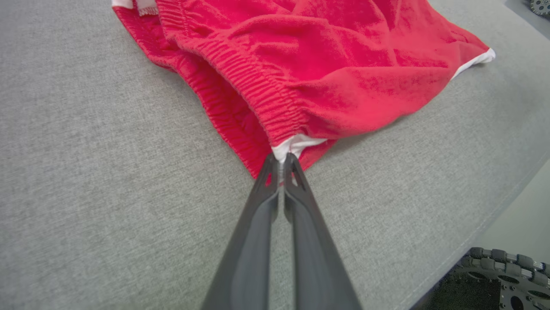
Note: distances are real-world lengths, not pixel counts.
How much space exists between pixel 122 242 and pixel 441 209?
0.206m

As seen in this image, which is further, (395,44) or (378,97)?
(395,44)

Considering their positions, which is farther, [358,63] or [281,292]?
[358,63]

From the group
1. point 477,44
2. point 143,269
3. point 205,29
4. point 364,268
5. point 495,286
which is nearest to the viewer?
point 143,269

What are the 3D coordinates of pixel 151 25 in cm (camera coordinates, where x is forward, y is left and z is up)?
(15.8, 9.5, 9.4)

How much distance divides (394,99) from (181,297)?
187mm

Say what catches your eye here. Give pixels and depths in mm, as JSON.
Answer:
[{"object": "red shorts", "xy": [344, 56], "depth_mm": 147}]

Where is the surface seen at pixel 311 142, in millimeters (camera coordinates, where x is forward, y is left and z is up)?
(123, -22, 3)

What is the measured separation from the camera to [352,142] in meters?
0.152

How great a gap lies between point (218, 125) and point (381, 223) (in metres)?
0.124

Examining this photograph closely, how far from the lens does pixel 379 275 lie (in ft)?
0.409

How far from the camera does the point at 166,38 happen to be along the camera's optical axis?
14.5cm

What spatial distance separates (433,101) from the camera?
0.187 m

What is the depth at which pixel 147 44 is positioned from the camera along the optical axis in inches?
5.76

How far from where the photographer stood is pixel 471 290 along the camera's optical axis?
351mm

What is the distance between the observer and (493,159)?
181mm

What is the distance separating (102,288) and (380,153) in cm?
18.2

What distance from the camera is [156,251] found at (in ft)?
0.342
